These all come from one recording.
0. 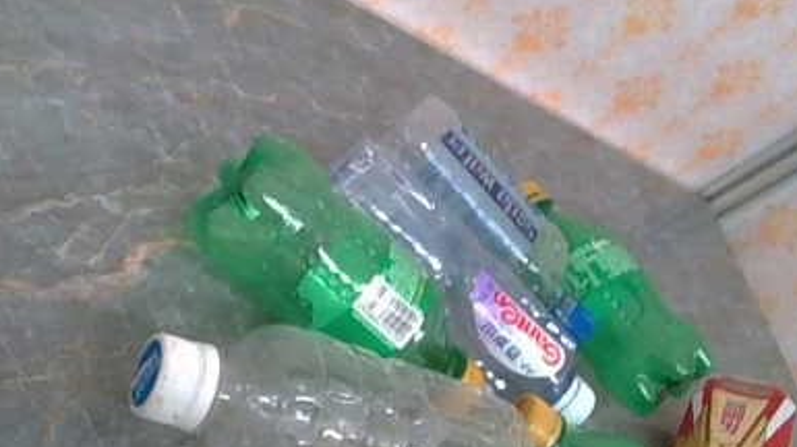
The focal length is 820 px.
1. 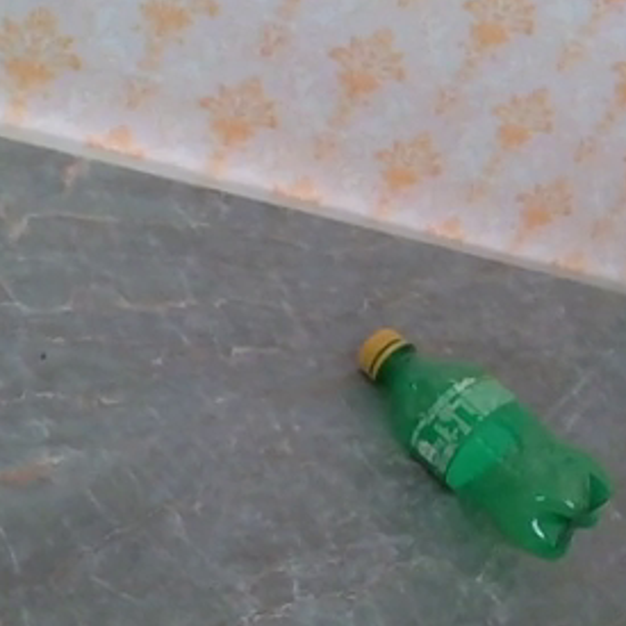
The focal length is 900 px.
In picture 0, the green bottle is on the left.
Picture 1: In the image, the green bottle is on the right.
